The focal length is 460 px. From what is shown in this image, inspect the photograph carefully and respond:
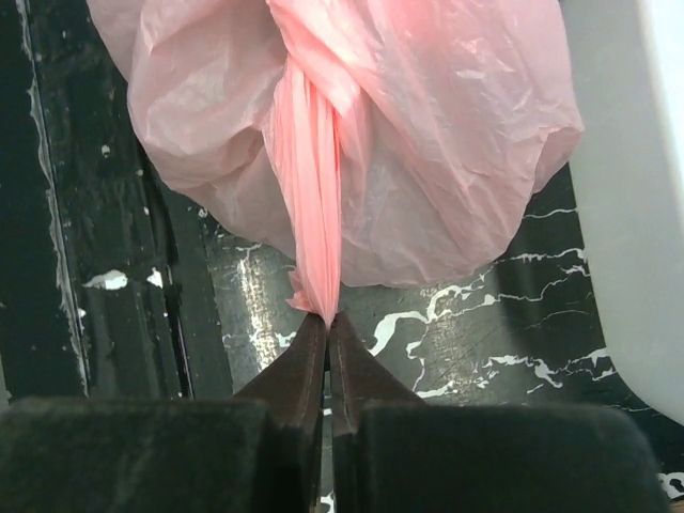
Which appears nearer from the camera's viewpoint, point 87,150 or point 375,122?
point 375,122

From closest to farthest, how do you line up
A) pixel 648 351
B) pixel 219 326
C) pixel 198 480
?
pixel 198 480
pixel 648 351
pixel 219 326

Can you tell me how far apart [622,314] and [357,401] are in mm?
232

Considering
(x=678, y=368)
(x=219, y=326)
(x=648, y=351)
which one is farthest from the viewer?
(x=219, y=326)

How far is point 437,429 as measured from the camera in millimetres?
33

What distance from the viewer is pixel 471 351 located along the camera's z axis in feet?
0.985

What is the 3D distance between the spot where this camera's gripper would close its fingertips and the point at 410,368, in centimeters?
16.8

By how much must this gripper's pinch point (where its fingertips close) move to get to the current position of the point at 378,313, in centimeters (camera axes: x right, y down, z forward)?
(2.8, 1.7, 15.4)

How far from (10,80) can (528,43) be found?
0.345 metres

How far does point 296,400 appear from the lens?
3.10 inches

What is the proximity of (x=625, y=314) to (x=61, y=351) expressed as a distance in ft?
1.144

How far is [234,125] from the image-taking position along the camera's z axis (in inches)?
6.01

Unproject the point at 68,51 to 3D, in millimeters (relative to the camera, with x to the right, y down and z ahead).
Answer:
(-193, -144, 322)

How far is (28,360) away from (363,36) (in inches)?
12.21

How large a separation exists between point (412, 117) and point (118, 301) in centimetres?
25.4

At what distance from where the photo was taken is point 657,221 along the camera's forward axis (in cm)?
20.0

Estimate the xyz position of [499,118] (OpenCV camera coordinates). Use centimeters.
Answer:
(4.8, -4.2, 14.2)

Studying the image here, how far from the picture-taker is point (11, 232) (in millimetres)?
312

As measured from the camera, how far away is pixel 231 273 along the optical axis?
30.9 cm

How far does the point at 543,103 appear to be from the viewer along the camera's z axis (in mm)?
145

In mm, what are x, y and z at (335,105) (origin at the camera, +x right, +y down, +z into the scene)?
(-2, -43, 133)

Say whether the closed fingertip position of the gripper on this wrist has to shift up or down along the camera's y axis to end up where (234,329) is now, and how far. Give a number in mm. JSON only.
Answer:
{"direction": "down", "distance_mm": 28}

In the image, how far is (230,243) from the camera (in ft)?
1.016

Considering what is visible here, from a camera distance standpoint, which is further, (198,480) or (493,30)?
(493,30)

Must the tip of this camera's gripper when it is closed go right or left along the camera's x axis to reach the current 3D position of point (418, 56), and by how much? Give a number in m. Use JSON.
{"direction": "right", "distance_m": 0.027}

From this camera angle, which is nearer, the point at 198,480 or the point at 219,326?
the point at 198,480

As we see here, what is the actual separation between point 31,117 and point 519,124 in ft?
1.074
